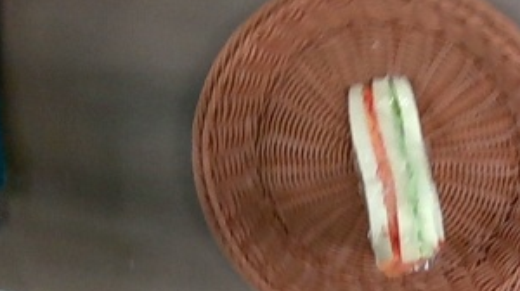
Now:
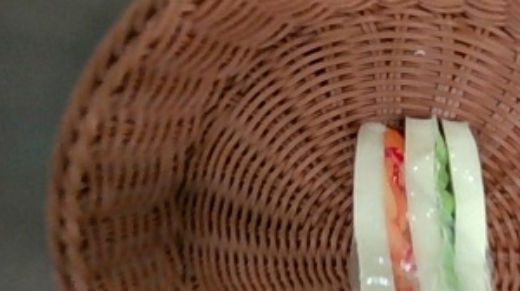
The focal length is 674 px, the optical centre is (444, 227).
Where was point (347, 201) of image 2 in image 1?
[348, 131]
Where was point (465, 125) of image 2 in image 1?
[404, 78]
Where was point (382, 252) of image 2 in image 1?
[368, 146]
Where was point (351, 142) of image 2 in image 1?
[346, 98]
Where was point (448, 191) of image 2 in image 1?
[397, 113]
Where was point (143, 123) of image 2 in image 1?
[235, 105]
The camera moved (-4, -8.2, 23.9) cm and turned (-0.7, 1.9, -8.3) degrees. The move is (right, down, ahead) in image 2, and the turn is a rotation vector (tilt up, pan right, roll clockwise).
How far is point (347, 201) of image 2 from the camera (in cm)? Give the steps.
Same point in image 1: (348, 131)
Lens distortion: small
Without the rotation = (348, 131) rotated by (0.7, -1.9, 8.3) degrees = (341, 108)
Shift in y = 108 - 201 = -93 px
Pixels from centre = 108 - 227 = -119 px
Depth = (focal length * move down - pixels from centre * move ahead) / shift = (674 * (-8.2) - (-119) * 23.9) / (-93) = (-5526.8 - (-2844.1)) / (-93) = -2682.7 / (-93) = 28.8 cm
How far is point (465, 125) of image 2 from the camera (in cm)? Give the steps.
Same point in image 1: (404, 78)
Lens distortion: small
Without the rotation = (404, 78) rotated by (0.7, -1.9, 8.3) degrees = (404, 63)
Shift in y = 63 - 125 = -62 px
Pixels from centre = 63 - 227 = -164 px
Depth = (focal length * move down - pixels from centre * move ahead) / shift = (674 * (-8.2) - (-164) * 23.9) / (-62) = (-5526.8 - (-3919.6)) / (-62) = -1607.2 / (-62) = 25.9 cm
